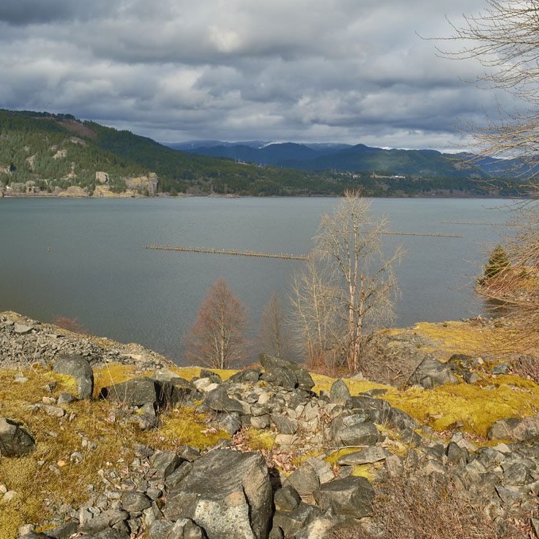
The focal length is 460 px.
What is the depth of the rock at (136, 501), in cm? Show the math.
Edge pixels: (121, 501), (151, 501)
Physical span ~ 35.8 cm
Span in pixels = 151 - 121 = 30 px
Depth = focal length * physical span / span in pixels = 460 * 35.8 / 30 = 548.9 cm
